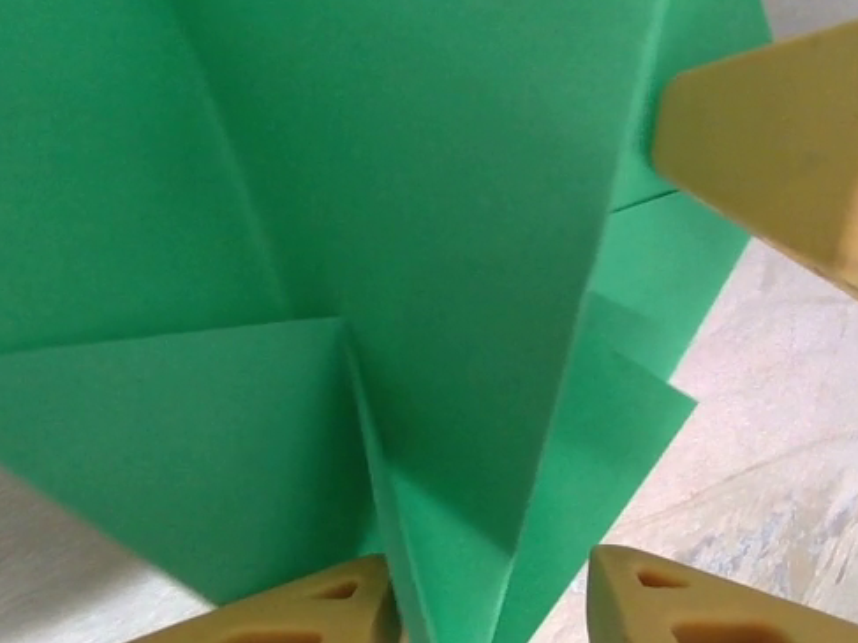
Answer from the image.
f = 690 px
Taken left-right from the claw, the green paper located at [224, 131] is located 0.033 m left.
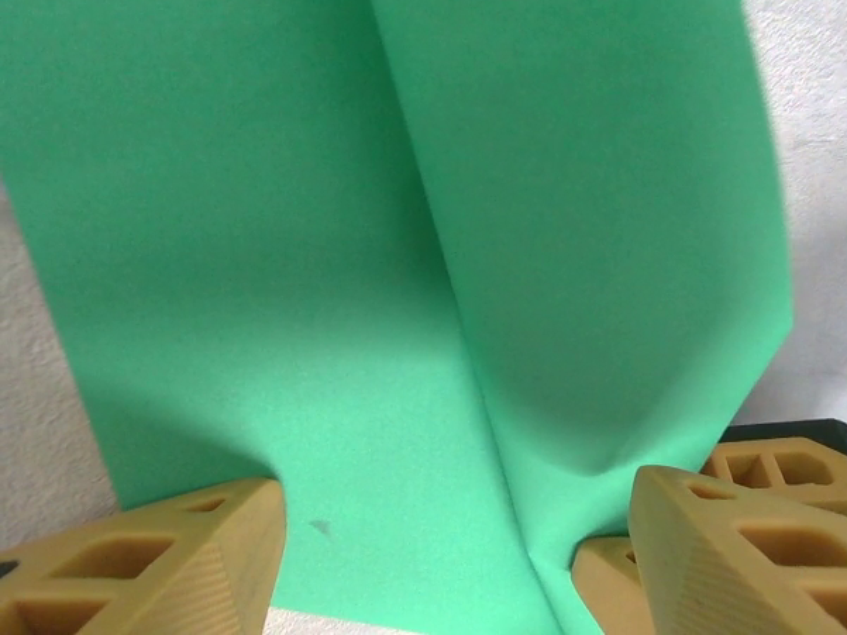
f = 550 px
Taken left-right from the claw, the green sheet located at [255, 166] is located 0.024 m left.
